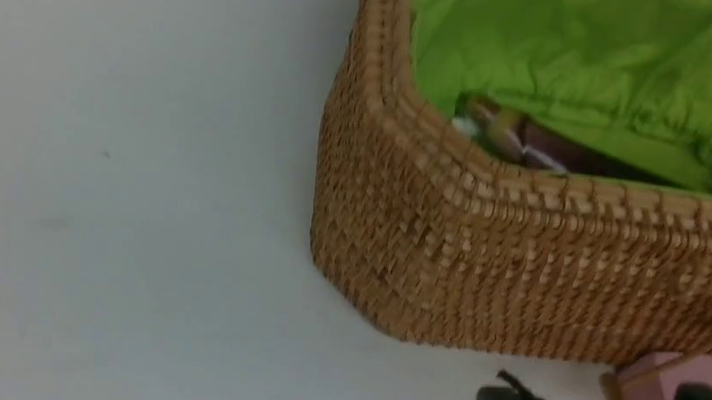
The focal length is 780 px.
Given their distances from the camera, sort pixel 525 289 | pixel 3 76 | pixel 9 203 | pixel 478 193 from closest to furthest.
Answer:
pixel 478 193, pixel 525 289, pixel 9 203, pixel 3 76

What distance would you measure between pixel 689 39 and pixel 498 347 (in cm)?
19.6

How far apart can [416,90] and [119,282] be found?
0.17 metres

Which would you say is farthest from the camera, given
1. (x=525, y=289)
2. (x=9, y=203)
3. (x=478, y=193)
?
(x=9, y=203)

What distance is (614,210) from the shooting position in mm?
308

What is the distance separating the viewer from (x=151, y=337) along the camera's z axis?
0.36 meters

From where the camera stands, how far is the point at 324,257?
1.294 feet

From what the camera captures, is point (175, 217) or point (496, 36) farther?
point (496, 36)

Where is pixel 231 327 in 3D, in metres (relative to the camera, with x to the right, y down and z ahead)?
(-0.060, 0.062, 0.372)

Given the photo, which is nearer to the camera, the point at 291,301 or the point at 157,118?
the point at 291,301

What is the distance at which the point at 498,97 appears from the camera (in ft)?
1.52

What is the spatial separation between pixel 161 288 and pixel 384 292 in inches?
4.28

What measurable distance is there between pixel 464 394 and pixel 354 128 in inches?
5.69

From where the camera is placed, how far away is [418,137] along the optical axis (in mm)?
308

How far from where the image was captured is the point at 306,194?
1.417 ft

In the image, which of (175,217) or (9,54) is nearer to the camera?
(175,217)

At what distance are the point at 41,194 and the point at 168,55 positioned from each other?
0.12 metres

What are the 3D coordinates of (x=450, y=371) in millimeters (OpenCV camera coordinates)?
(46, 85, 389)

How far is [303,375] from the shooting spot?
1.205 ft

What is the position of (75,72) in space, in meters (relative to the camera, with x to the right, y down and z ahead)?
(-0.161, -0.073, 0.444)

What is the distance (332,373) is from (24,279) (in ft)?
0.50

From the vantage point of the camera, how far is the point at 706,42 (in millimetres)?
441

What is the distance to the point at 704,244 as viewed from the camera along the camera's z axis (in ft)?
1.03
